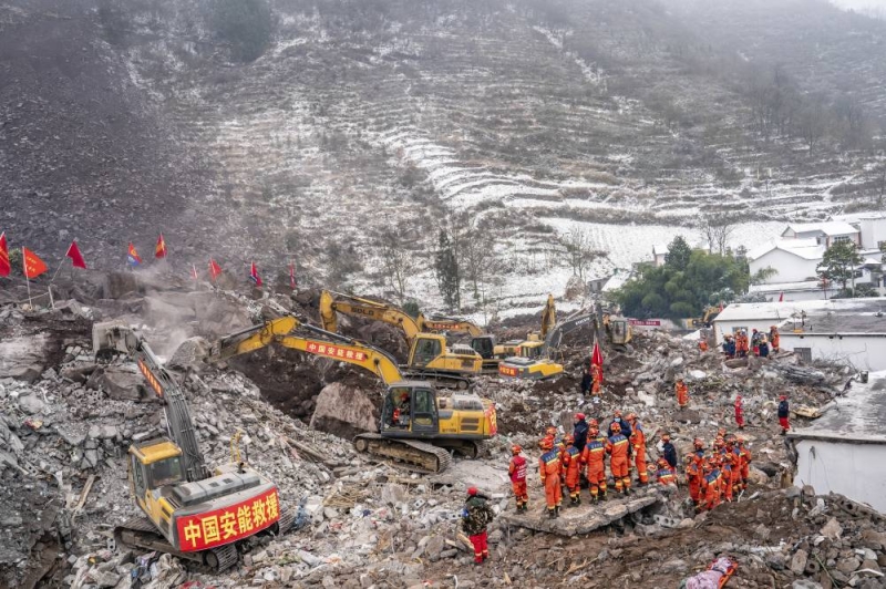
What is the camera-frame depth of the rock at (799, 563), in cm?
650.8
